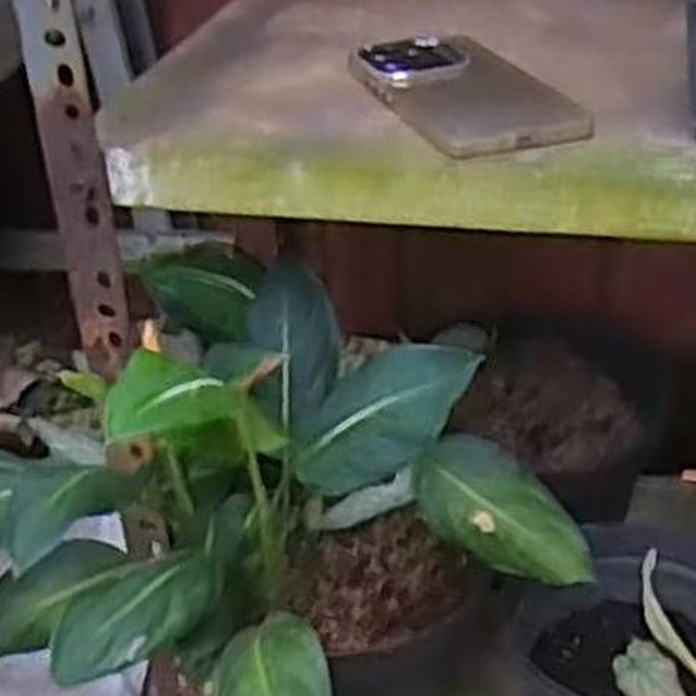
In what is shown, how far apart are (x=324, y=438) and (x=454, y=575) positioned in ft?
0.920

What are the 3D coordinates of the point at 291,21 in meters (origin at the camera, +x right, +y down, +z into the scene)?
(-0.037, -0.218, 0.766)

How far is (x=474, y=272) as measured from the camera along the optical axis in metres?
1.141

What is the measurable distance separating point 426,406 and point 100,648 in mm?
184

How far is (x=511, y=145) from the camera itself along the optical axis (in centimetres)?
55.1

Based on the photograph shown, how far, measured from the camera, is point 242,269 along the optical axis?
657mm

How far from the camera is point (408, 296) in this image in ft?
3.725

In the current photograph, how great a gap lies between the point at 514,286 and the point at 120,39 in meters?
0.443

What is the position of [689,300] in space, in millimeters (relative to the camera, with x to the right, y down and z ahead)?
(319, -44, 1091)

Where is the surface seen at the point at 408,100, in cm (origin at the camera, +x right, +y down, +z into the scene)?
(3.2, -13.2, 61.7)

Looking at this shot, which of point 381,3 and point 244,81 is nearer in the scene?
point 244,81

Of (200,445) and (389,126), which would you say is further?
(200,445)

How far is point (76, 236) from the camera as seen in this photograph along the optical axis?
0.615m

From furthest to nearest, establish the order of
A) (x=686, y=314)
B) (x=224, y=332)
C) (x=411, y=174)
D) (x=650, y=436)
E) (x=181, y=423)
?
(x=686, y=314), (x=650, y=436), (x=224, y=332), (x=411, y=174), (x=181, y=423)

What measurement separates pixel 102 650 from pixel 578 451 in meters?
0.508

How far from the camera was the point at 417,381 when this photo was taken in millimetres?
519

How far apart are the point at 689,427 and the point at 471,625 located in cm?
25.3

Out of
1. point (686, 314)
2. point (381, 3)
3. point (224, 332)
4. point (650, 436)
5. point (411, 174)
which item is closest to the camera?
point (411, 174)

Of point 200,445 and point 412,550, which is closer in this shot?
point 200,445

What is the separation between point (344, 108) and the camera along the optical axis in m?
0.619

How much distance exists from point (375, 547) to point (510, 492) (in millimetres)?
154

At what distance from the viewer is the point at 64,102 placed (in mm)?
574

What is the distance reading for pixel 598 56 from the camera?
2.196ft
